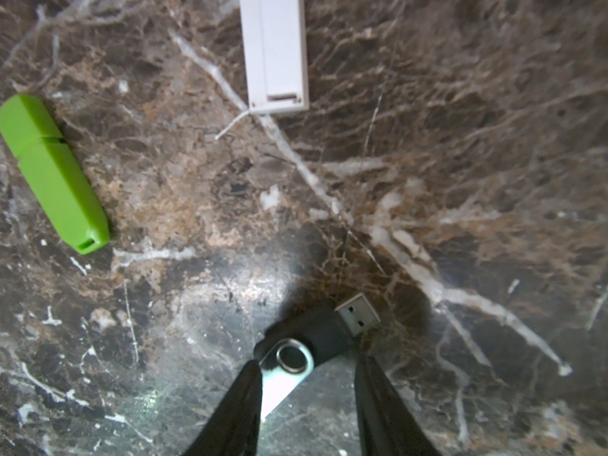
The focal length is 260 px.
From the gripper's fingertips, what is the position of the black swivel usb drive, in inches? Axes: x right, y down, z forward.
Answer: (0.1, -0.5, -0.1)
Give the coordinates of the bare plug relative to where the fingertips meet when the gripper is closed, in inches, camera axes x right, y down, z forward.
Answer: (0.7, -0.8, 0.0)
